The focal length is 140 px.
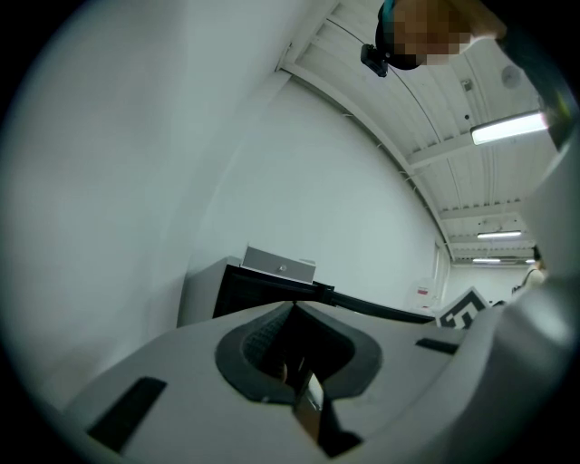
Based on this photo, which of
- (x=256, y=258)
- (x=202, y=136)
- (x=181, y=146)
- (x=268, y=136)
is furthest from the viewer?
(x=268, y=136)

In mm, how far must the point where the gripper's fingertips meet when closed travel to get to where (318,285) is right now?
414

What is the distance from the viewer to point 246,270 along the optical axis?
1.232ft

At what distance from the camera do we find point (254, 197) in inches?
29.40

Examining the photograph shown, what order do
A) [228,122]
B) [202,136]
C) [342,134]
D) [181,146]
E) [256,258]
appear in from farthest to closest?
[342,134] → [228,122] → [202,136] → [181,146] → [256,258]

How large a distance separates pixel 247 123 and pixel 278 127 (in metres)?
0.236

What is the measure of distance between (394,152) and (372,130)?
437 millimetres

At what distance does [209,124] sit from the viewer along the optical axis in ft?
1.870

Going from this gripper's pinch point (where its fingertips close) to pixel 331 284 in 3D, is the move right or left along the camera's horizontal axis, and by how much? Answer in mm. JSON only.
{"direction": "right", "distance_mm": 285}

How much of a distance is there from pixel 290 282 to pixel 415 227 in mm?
2274

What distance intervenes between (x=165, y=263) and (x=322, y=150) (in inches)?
49.07

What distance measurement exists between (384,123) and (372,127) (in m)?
0.222

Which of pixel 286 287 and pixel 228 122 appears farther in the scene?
pixel 228 122

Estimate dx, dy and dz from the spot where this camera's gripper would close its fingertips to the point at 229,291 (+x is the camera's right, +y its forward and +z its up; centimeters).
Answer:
(-18.2, 24.1, -11.7)

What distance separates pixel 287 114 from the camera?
2.900 ft

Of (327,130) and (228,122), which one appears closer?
(228,122)

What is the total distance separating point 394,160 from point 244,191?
201.3cm

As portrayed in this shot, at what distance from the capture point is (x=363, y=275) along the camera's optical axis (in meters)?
1.091

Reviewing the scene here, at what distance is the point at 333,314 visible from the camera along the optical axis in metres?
0.082

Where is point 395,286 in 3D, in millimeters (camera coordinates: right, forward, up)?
(1243, 1331, -661)

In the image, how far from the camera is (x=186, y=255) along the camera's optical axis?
0.535 meters

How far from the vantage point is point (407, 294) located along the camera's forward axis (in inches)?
58.19

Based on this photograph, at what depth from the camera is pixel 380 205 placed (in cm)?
125.9

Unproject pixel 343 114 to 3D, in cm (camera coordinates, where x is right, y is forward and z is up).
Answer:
(57.5, 116.5, 127.6)

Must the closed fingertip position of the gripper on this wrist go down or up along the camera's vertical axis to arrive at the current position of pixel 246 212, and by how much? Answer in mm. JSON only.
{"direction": "up", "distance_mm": 158}

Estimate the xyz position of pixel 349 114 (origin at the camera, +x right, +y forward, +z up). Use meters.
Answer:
(0.636, 1.156, 1.280)

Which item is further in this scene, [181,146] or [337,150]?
[337,150]
